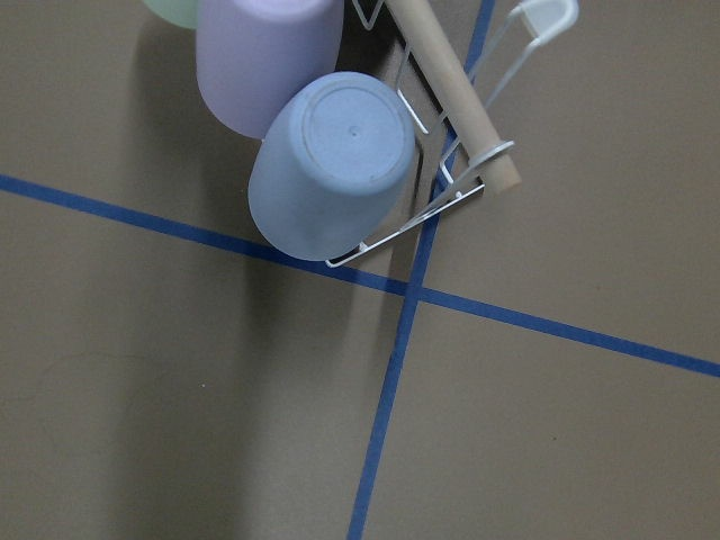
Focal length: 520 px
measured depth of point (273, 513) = 34 cm
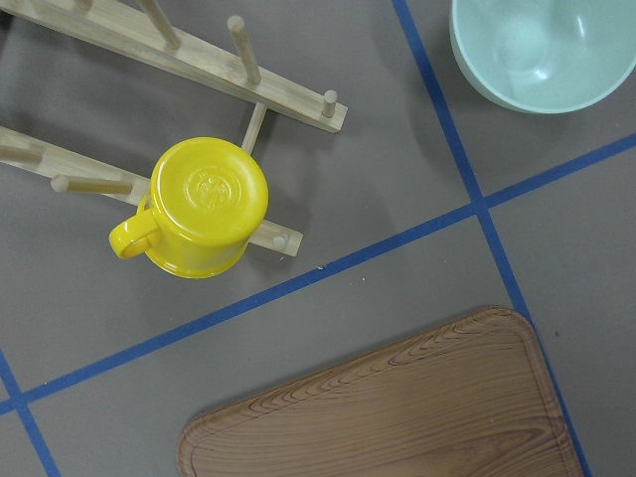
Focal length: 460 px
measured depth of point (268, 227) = 34 cm
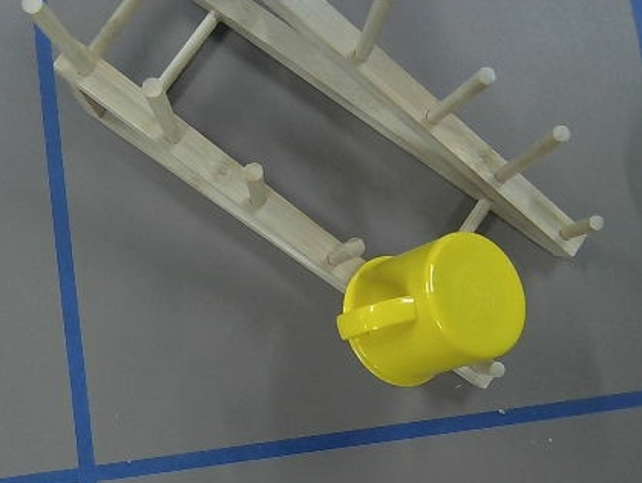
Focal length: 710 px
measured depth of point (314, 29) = 31 cm
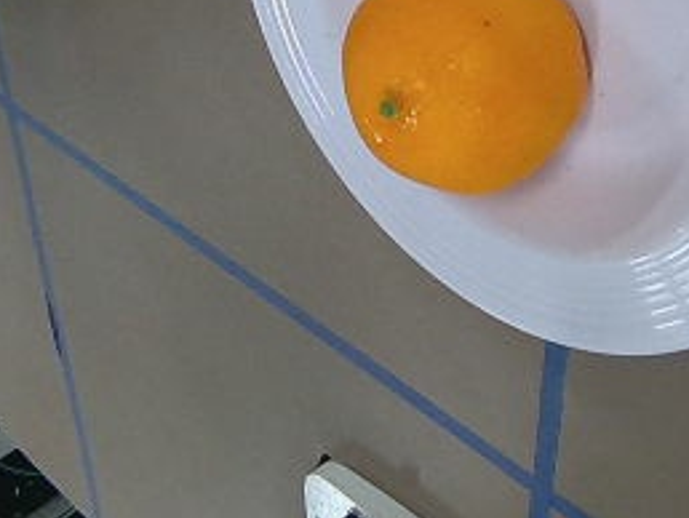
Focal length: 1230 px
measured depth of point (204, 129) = 57 cm
